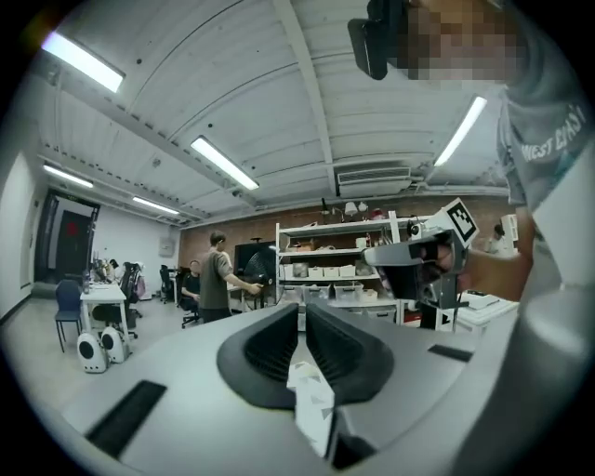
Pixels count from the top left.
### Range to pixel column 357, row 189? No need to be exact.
It's roughly 8 ft from the lens.

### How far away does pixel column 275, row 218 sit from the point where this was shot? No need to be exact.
Maybe 11 ft.

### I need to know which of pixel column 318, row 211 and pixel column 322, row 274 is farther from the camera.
Pixel column 318, row 211 lies farther out.

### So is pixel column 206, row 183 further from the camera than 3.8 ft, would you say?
Yes

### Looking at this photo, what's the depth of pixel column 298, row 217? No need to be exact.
Approximately 10 ft.

